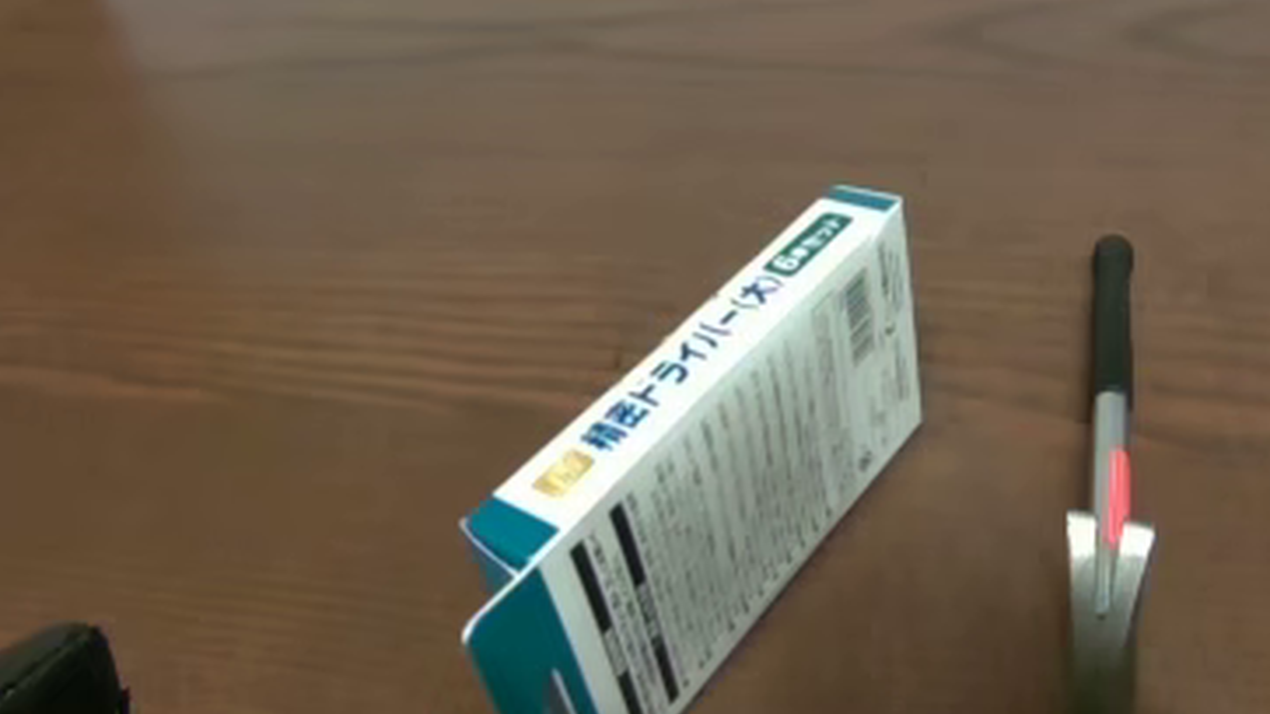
I want to know how far the box seen at (x=645, y=533) is from the camera.
230 mm.

Longest visible extent of the box seen at (x=645, y=533)?
145 mm.

